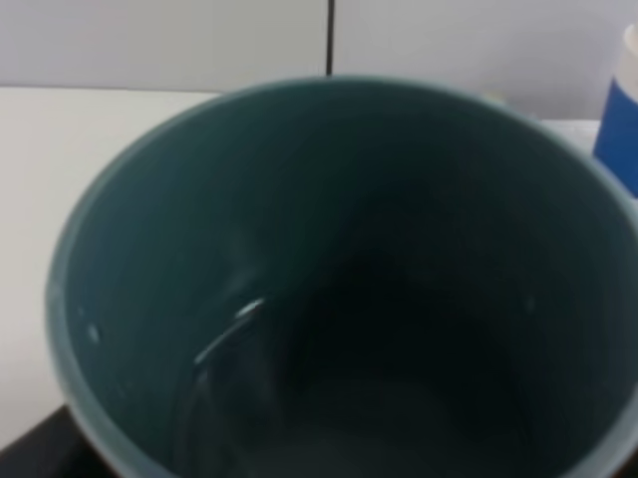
- the surface at <454, 38> z-depth (m): 0.449
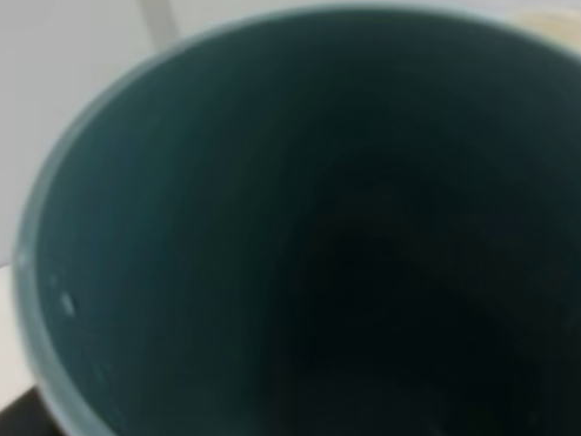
- the surface at <59, 8> z-depth (m): 0.432
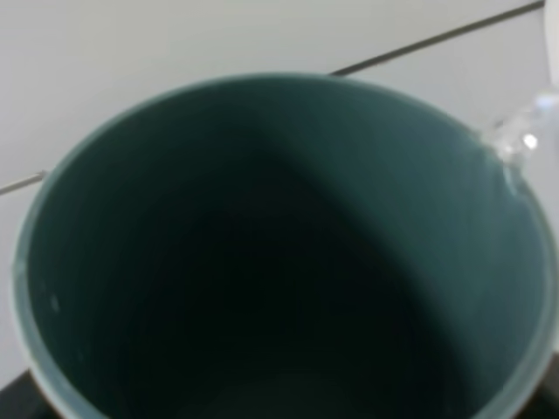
- the surface at <549, 184> z-depth (m): 0.366
